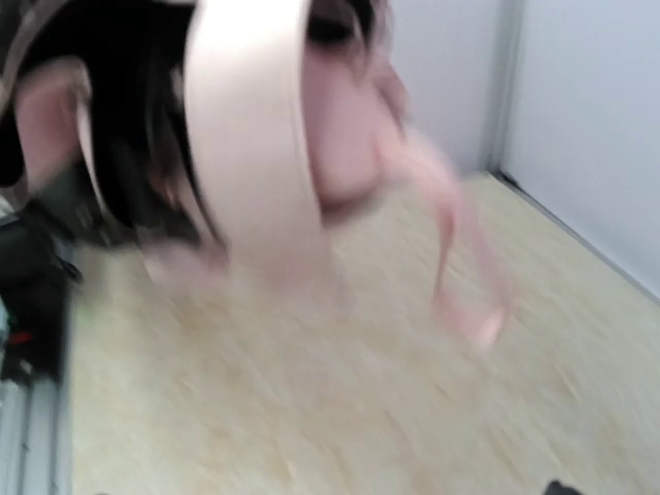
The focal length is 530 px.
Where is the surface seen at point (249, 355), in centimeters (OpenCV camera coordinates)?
(-8.0, 11.4, 54.8)

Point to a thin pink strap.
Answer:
(455,258)

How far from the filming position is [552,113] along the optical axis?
794mm

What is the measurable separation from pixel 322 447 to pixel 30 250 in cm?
35.2

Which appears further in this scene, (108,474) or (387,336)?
(387,336)

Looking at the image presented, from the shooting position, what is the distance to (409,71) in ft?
2.699

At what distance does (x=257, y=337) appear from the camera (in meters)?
0.571

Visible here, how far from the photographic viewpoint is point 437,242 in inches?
28.93

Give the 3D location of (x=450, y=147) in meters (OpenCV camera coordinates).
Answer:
(0.227, -0.181, 0.930)

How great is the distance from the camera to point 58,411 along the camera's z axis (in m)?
0.472

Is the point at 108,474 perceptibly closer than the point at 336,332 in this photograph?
Yes

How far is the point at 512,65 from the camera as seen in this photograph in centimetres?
85.3

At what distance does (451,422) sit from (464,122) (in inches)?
23.56

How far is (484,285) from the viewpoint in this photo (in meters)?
0.654

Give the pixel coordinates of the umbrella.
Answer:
(248, 134)

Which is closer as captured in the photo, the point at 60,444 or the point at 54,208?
the point at 54,208

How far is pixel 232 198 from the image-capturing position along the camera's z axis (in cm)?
11.9

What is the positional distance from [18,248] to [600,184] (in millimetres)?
766

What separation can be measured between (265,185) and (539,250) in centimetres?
68.6
